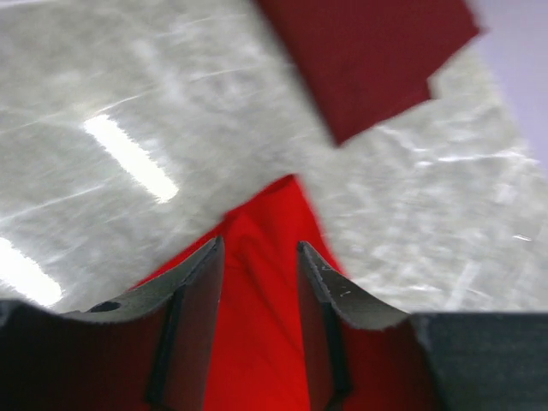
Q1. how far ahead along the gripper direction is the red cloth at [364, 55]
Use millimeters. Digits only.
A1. 202

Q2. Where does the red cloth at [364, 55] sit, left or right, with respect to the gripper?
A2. right

